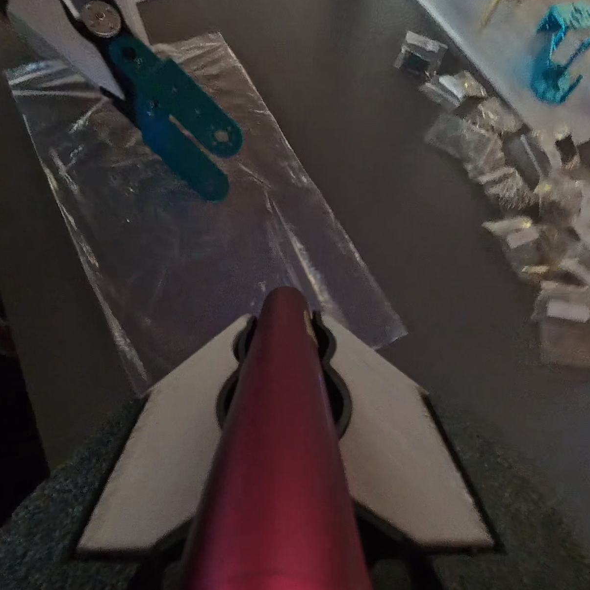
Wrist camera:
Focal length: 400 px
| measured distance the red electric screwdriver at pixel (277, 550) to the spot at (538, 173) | 40.1 centimeters |
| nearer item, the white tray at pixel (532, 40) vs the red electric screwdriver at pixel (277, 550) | the red electric screwdriver |
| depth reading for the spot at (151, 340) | 23.9 centimeters |
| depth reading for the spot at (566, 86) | 41.5 centimeters |
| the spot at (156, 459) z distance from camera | 7.3 centimeters |
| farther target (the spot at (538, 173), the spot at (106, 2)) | the spot at (538, 173) |
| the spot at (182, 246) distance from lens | 27.5 centimeters |
